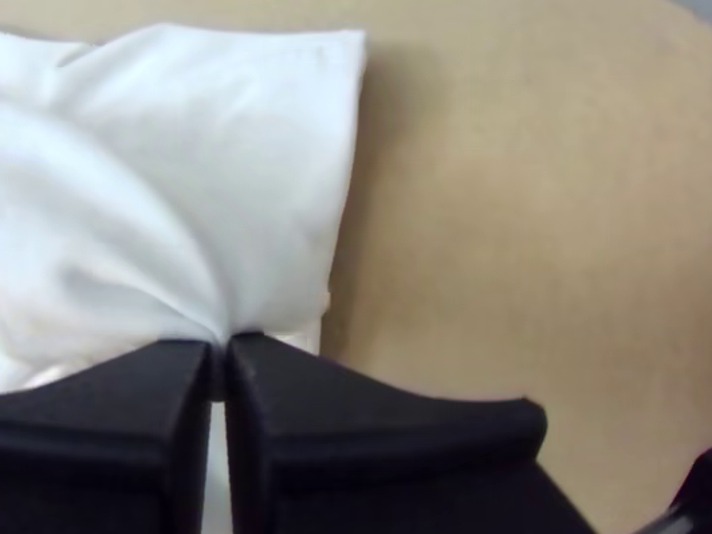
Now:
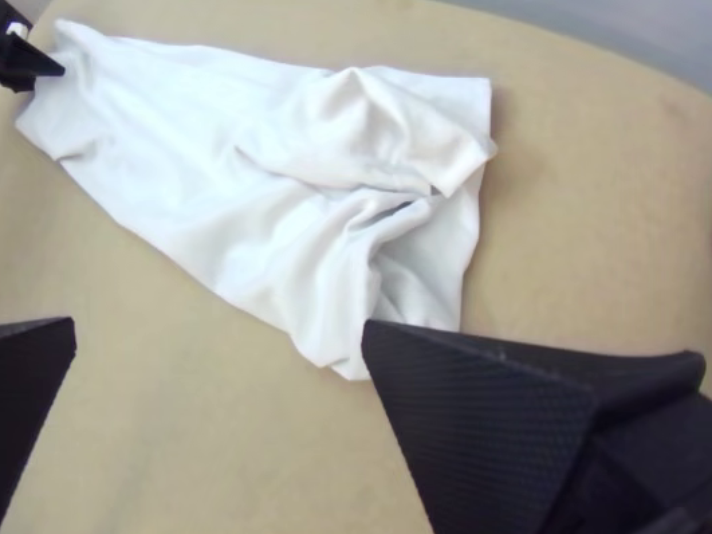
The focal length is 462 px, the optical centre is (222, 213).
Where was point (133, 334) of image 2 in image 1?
out of view
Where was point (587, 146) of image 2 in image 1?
[578, 180]
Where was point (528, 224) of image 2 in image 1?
[425, 358]
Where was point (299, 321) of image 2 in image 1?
hidden
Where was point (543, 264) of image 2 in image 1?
hidden
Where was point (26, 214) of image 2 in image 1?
out of view
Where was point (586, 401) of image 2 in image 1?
on the gripper
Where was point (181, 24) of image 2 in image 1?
out of view
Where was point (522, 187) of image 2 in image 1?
[422, 274]
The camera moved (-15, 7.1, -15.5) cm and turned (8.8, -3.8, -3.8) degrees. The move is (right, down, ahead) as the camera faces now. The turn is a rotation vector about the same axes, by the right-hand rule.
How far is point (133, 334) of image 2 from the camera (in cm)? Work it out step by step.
Same point in image 1: out of view, so can't triangulate
Depth by eye ≈ 40.1 cm
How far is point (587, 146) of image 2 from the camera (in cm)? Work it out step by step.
Same point in image 1: (578, 180)
Lens distortion: too large to triangulate
Depth by eye ≈ 28.2 cm
